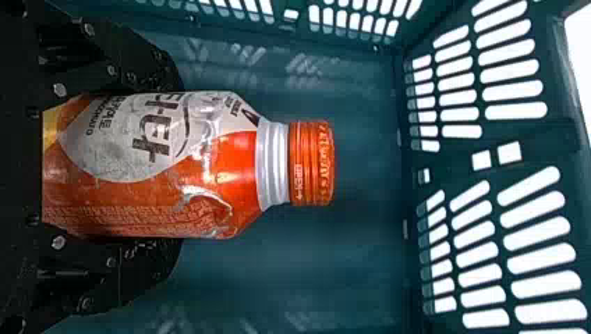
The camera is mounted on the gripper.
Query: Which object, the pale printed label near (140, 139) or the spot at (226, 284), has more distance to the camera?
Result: the spot at (226, 284)
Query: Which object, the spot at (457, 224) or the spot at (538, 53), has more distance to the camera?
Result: the spot at (457, 224)
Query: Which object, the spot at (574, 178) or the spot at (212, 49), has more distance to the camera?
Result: the spot at (212, 49)
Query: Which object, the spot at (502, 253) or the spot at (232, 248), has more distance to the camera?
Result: the spot at (232, 248)
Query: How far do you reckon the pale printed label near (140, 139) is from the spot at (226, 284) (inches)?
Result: approximately 6.1 inches
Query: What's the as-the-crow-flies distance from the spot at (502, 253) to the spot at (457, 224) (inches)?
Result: approximately 1.5 inches
